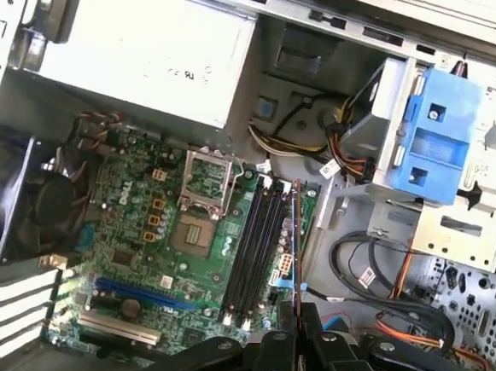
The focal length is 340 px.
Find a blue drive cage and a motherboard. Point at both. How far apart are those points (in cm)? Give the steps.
Blue drive cage: pixel (440, 115), depth ≈ 22.1 cm
Motherboard: pixel (184, 246), depth ≈ 36.5 cm
Gap across the image ≈ 23.1 cm
Depth gap = 36.5 − 22.1 = 14.4 cm
Distance = √(gap across the image² + depth gap²) = √(23.1² + 14.4²) = 27.2 cm
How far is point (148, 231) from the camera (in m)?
0.366
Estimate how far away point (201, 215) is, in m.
0.366
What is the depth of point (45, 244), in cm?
27.1
